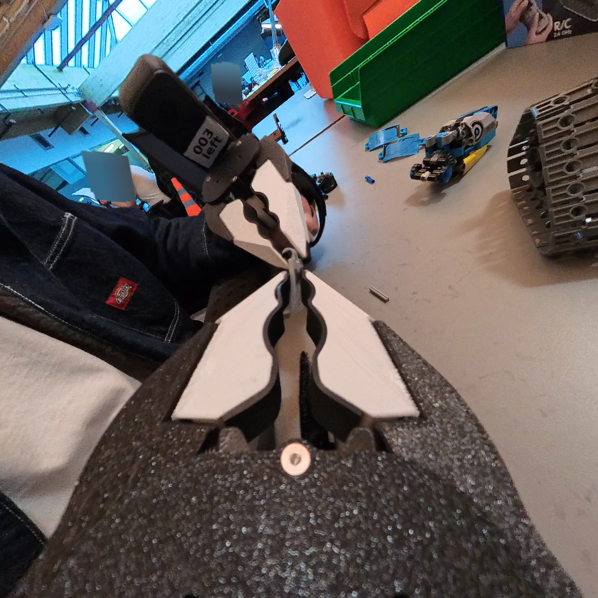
Between point (551, 389) and point (355, 202), what's closest to the camera? Format: JSON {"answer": "point (551, 389)"}
the camera and point (218, 303) less than 20 in apart? Format: JSON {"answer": true}
How much distance separates the camera from point (371, 241) in inches? Format: JSON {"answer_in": 11.2}
What's the camera's distance to point (284, 286) in inches? Format: JSON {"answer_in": 4.7}
How far is point (371, 241) to point (551, 389) in inches? Format: JSON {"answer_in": 7.8}
Distance of point (434, 42) from the lens in inches? Format: JSON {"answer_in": 16.1}
